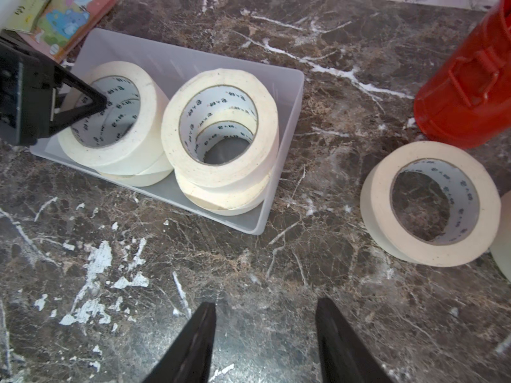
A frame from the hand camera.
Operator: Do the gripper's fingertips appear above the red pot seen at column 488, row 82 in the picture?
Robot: no
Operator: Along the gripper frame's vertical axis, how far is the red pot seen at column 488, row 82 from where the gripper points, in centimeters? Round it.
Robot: up 8
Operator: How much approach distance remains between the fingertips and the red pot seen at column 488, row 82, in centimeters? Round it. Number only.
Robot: 13
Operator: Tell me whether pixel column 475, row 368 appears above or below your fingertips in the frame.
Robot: below
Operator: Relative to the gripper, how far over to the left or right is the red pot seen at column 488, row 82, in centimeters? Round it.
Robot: right 18
